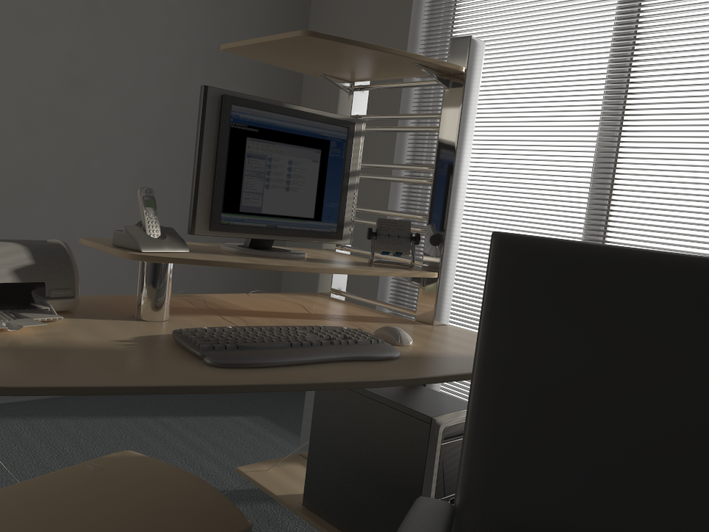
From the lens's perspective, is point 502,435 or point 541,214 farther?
point 541,214

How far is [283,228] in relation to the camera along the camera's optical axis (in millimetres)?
1805

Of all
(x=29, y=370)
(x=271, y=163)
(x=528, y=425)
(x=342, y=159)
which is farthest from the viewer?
(x=342, y=159)

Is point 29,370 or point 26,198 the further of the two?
point 26,198

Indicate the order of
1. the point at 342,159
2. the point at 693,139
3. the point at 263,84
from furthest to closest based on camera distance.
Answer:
the point at 263,84, the point at 693,139, the point at 342,159

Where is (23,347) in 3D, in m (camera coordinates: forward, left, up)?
(1.18, 0.60, -0.15)

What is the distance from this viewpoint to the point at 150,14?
3.10 m

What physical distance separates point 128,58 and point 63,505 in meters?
2.20

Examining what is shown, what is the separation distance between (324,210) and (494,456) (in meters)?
1.18

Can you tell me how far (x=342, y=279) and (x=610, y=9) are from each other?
1466 mm

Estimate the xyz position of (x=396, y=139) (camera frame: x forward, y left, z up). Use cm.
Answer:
(321, -21, 63)

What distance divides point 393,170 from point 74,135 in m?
1.49

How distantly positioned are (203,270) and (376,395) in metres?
1.99

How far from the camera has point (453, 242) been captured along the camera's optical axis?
6.30 feet

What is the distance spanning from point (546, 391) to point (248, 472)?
156 centimetres

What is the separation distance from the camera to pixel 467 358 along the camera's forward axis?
1528 mm

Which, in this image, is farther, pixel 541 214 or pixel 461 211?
pixel 541 214

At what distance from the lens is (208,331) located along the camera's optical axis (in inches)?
54.3

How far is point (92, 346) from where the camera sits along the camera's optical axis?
4.10 feet

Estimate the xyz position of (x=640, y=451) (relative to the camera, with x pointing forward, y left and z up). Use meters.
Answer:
(0.78, -0.34, -0.22)

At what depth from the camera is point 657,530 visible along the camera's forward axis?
2.47 ft

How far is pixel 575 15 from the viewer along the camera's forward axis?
8.61 ft

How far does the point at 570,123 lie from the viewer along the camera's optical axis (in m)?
2.74
